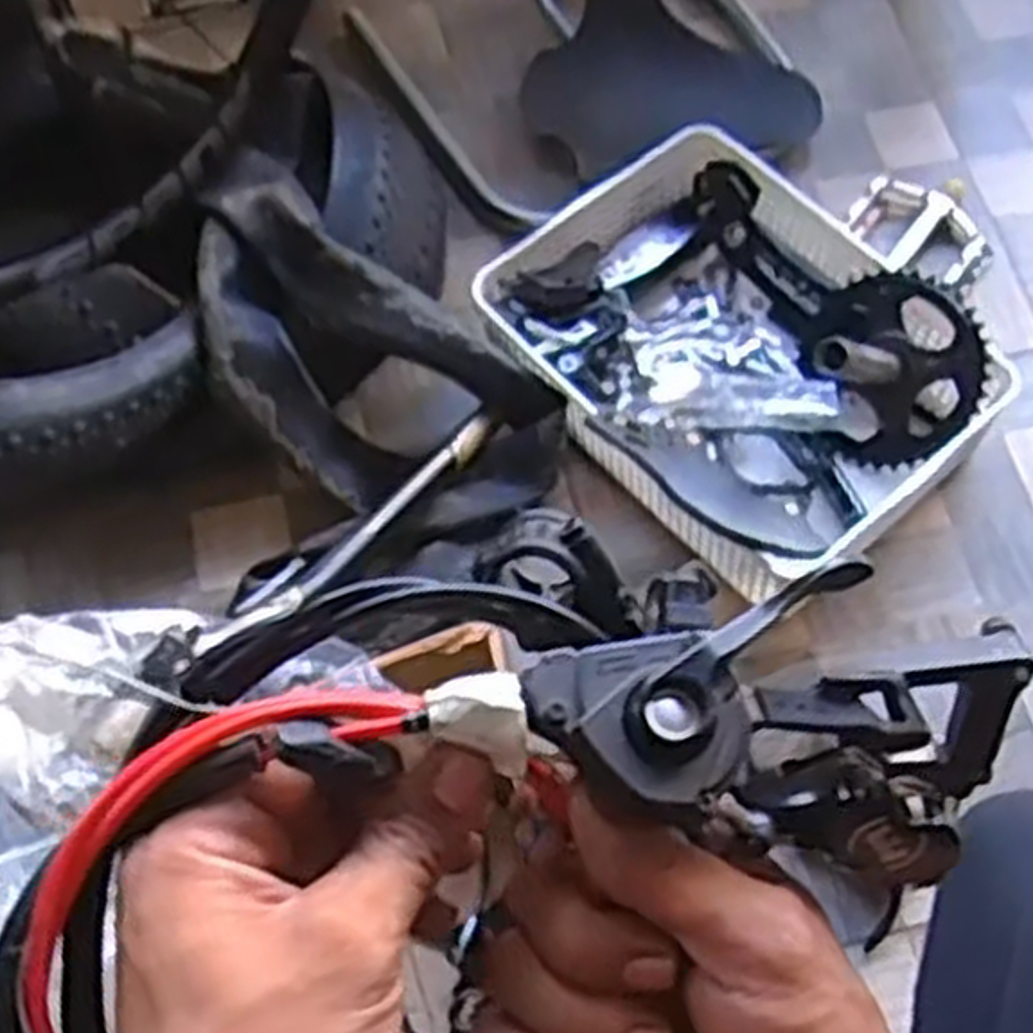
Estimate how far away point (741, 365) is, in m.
0.95
